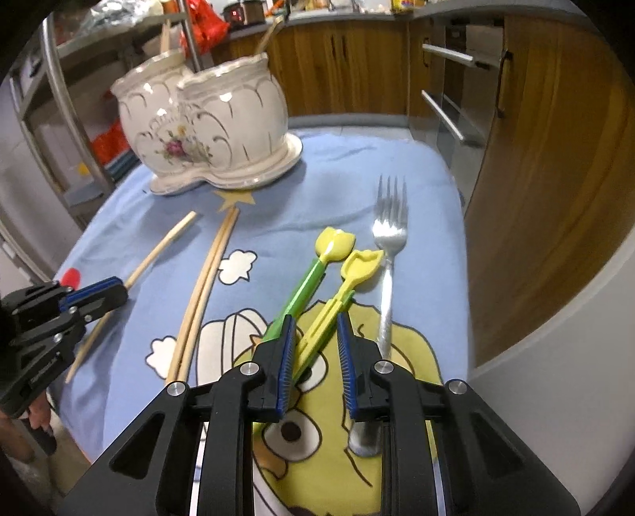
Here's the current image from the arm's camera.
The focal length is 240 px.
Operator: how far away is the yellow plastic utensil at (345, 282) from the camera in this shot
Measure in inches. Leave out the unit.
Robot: 5.5
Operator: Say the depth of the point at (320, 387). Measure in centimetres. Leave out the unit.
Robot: 11.0
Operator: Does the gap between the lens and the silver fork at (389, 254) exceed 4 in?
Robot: yep
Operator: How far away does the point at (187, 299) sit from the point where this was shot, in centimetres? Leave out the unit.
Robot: 15.1
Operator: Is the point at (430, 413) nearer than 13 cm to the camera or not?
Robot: yep
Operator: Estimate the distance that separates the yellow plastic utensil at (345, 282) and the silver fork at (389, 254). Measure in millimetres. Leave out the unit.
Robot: 37
